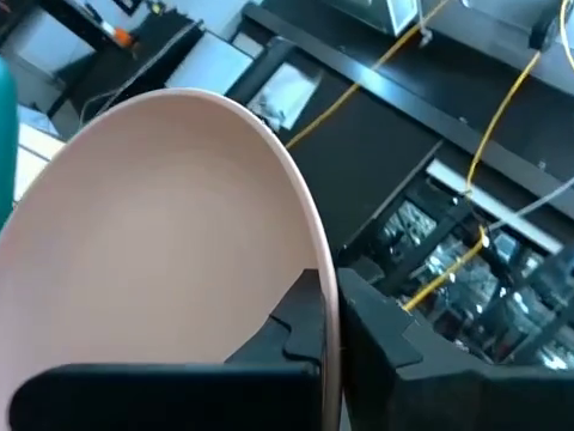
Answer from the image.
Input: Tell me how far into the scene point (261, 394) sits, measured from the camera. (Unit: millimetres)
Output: 35
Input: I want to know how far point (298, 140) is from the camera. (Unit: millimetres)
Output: 3843
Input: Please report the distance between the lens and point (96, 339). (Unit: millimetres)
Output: 160
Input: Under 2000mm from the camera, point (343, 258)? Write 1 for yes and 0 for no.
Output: 0
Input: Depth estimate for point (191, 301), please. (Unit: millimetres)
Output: 149
